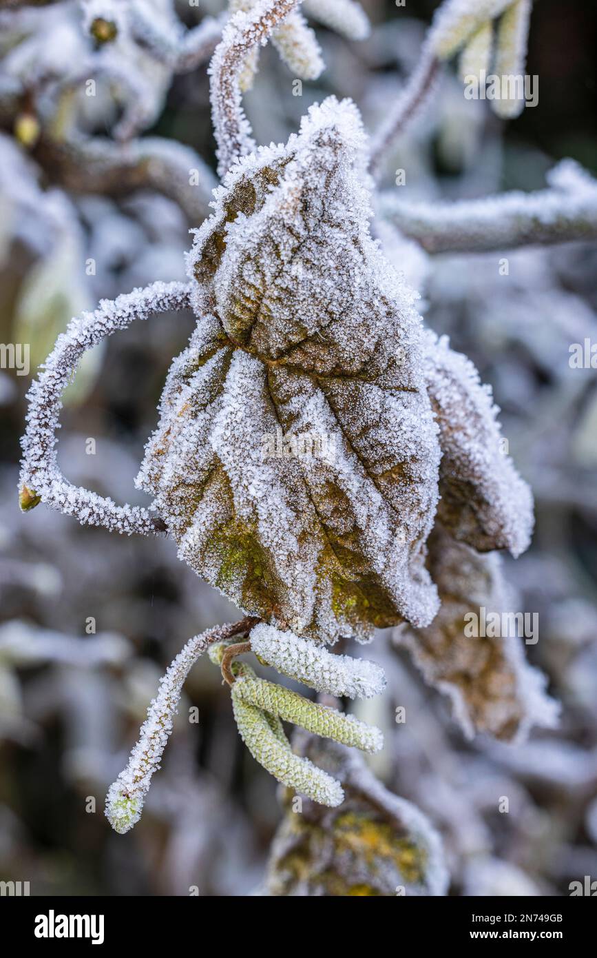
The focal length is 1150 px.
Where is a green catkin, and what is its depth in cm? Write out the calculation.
Location: (309, 714)
Edges: (235, 683), (382, 744)
Span in the image = √((382 − 235)² + (744 − 683)²) = 159 px
Physical span ≈ 2.2 cm
Distance from the camera = focal length × physical span / span in the image = 1150 × 2.2 / 159 = 15.9 cm
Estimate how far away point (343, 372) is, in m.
0.15
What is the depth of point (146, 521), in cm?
15.9
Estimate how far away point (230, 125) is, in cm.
16.2
